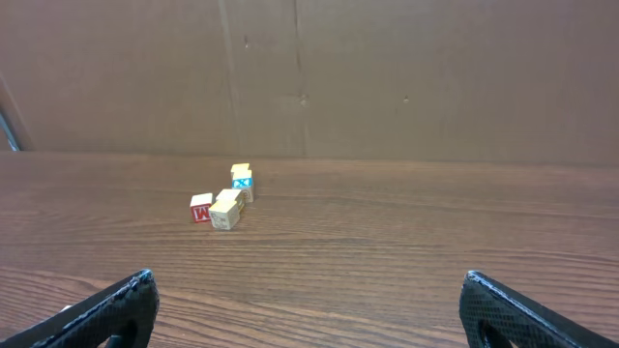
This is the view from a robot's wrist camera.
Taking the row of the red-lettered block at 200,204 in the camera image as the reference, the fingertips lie below it.
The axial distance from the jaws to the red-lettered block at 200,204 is 12.6 in.
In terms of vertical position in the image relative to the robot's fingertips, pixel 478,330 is further down.
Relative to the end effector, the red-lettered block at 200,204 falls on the left.
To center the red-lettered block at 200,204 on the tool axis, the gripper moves 6.1 in to the left and 6.3 in down.
